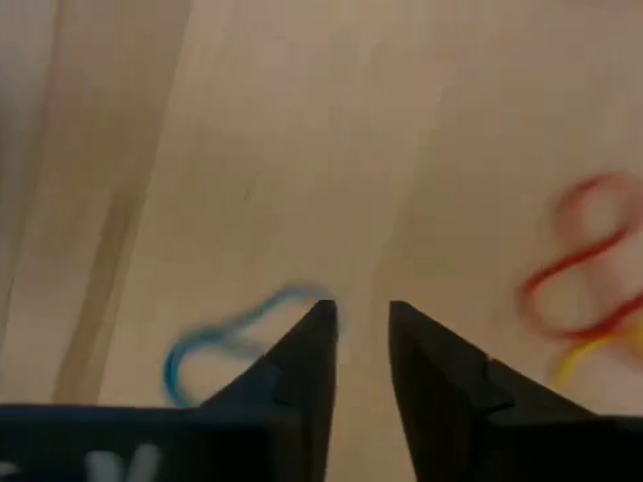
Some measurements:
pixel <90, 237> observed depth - 165 millimetres
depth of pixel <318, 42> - 144 millimetres
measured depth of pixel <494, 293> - 155 millimetres
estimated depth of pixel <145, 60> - 150 millimetres
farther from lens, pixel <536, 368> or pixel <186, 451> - pixel <536, 368>
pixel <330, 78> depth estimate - 146 millimetres
